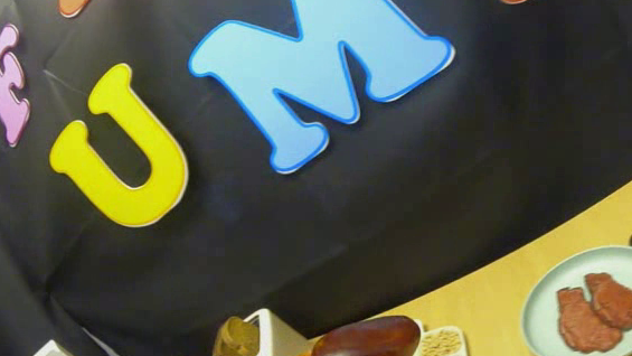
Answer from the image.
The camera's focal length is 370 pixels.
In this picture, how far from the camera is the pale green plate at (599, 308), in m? approximately 0.302 metres
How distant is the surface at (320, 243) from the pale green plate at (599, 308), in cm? approximately 46.0 centimetres
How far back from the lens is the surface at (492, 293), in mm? approximately 491 millimetres
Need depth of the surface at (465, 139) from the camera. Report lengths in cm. approximately 51.6 centimetres
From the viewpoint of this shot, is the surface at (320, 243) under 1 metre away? yes
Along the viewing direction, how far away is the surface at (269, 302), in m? approximately 0.682 metres
